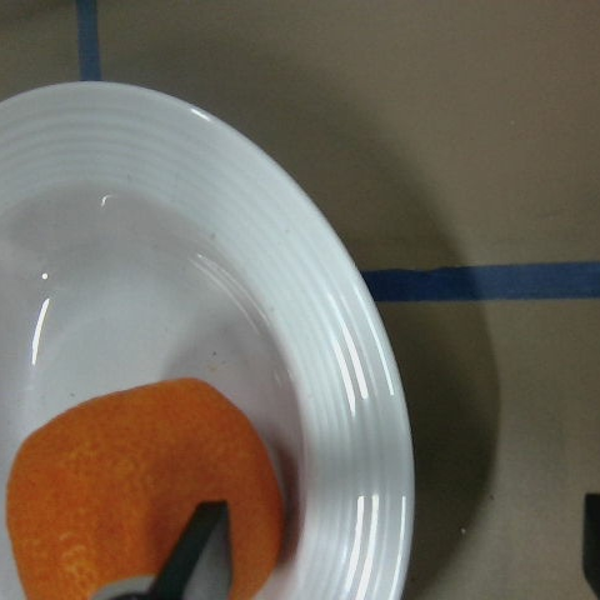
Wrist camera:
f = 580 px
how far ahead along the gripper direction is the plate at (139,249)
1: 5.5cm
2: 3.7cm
2
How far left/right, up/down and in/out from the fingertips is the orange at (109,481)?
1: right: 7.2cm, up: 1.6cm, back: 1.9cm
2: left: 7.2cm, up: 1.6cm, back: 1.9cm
2
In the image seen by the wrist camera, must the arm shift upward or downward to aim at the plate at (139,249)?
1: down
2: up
2
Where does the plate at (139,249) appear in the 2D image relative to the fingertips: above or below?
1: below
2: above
2
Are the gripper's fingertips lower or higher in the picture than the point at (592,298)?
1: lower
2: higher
1
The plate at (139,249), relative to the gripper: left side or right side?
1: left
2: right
1
